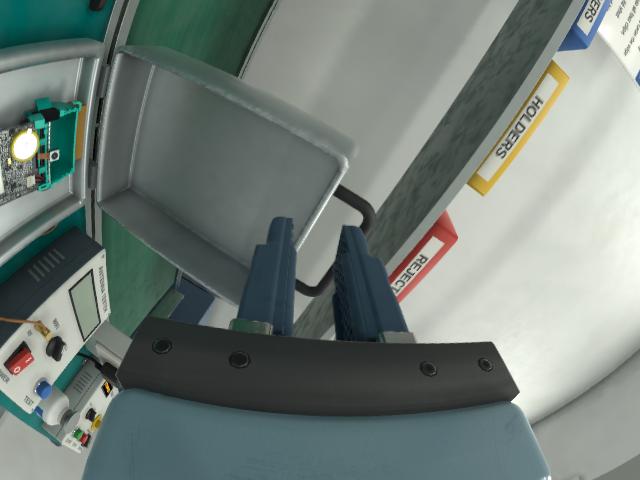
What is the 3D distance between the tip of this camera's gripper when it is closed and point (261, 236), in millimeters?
133

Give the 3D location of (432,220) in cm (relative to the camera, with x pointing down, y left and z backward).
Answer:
(-2.4, -13.9, -34.5)

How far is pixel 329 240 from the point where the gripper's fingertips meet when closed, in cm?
64.5

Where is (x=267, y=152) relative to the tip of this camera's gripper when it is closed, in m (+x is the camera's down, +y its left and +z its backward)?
(-0.075, 0.040, -0.080)

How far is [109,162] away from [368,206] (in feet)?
0.830

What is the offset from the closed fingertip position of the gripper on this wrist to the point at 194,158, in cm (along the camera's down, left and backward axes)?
(-7.9, 11.5, -10.0)

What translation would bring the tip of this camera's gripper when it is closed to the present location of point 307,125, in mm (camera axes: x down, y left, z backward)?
(-77, 5, -29)

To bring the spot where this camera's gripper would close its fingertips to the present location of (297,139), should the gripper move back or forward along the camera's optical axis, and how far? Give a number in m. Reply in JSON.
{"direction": "forward", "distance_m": 0.068}

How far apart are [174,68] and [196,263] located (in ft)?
0.578

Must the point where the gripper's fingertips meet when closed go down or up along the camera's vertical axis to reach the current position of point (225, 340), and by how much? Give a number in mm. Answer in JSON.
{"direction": "down", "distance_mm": 20}

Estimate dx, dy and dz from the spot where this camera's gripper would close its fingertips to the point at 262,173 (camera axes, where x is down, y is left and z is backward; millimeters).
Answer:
(-59, 46, -90)

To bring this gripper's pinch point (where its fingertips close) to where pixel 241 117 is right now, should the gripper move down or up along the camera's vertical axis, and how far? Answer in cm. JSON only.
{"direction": "up", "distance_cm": 10.3}

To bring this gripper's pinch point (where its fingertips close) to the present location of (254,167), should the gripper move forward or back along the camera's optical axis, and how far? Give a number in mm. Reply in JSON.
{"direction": "forward", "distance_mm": 89}

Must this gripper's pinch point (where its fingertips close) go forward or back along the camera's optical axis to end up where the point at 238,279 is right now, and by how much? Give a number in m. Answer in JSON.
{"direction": "forward", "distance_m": 0.126}

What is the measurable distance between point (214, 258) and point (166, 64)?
186mm

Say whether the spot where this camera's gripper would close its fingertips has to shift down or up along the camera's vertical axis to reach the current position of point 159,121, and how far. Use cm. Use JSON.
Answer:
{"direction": "up", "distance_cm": 11.8}

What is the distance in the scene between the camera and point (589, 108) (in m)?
0.455

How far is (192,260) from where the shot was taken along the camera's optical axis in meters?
0.267

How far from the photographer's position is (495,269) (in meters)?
0.738

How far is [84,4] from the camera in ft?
0.407
